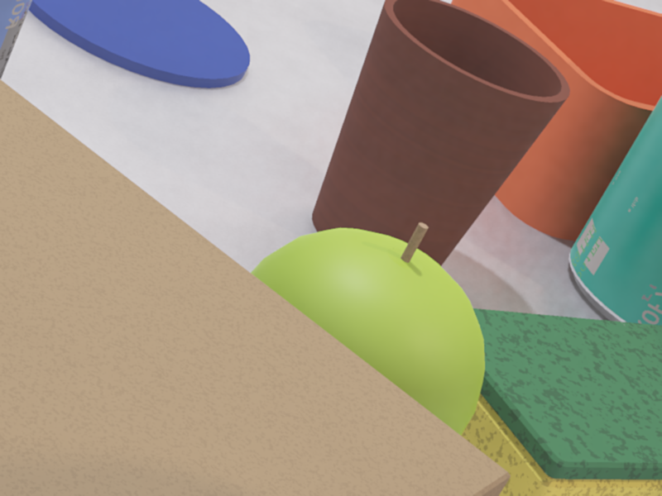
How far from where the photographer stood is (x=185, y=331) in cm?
35.0

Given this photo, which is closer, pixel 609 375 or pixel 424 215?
pixel 609 375

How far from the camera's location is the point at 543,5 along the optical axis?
71.5 centimetres

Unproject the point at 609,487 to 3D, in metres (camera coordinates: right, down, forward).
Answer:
(0.074, 0.063, 0.449)

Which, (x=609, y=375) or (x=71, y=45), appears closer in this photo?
(x=609, y=375)

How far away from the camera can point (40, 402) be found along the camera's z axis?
0.31 meters

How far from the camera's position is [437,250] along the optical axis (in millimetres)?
544

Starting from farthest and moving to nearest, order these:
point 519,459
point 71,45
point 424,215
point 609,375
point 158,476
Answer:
1. point 71,45
2. point 424,215
3. point 609,375
4. point 519,459
5. point 158,476

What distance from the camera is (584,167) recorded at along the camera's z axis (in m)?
0.62

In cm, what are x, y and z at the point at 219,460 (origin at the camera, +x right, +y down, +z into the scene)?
(-2.1, 4.0, 31.6)

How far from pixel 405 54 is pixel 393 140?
27 mm

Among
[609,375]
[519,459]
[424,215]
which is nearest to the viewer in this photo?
[519,459]

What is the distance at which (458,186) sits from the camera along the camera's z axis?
526 mm

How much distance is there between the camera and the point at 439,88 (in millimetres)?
508

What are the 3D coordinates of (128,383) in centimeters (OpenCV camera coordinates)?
(-3.9, 2.6, 32.4)

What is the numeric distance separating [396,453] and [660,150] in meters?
0.26

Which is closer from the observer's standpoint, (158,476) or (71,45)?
(158,476)

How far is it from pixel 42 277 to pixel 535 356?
179 millimetres

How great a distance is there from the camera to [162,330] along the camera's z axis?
347mm

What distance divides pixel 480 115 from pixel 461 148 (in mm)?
13

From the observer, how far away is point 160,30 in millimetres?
631

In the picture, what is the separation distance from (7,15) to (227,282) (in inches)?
6.00

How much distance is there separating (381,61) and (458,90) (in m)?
0.03
